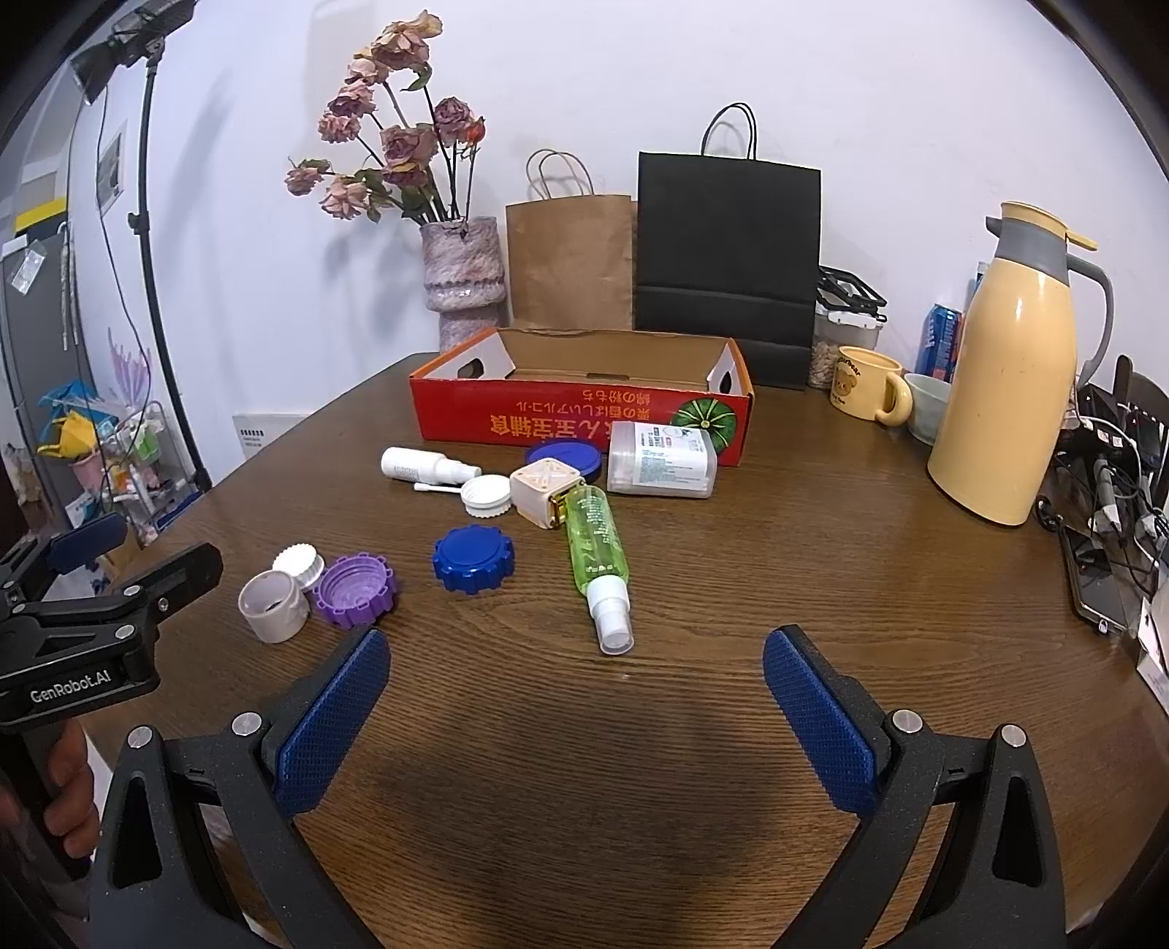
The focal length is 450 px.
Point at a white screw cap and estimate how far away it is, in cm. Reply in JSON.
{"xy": [484, 495], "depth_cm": 33.3}
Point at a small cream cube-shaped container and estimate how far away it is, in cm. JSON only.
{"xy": [546, 491], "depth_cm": 30.5}
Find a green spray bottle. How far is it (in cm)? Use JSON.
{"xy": [598, 552], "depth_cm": 25.7}
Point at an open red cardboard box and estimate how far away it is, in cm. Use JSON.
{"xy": [578, 424], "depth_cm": 40.0}
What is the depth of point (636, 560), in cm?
29.2
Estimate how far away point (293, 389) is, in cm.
94.2
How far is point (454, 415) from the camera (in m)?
0.426
